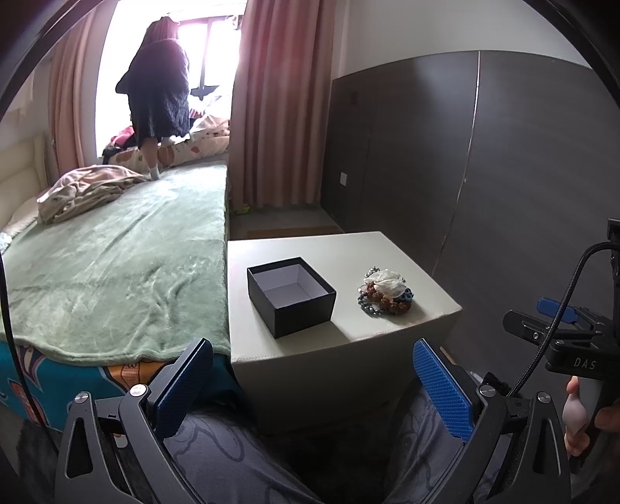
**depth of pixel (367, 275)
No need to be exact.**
The camera is separated from pixel (367, 275) by 51 cm.

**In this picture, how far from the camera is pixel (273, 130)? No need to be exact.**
The distance between the camera and pixel (273, 130) comes out to 160 cm.

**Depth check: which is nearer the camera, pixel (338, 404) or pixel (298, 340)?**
In this photo, of pixel (338, 404) and pixel (298, 340), the one closer to the camera is pixel (298, 340).

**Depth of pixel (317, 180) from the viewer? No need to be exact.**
The depth of pixel (317, 180) is 199 cm.

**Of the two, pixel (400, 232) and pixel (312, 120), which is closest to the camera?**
Of the two, pixel (400, 232) and pixel (312, 120), the one nearest the camera is pixel (400, 232).

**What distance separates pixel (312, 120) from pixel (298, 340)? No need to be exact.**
Pixel (298, 340) lies at a distance from pixel (312, 120) of about 183 cm.

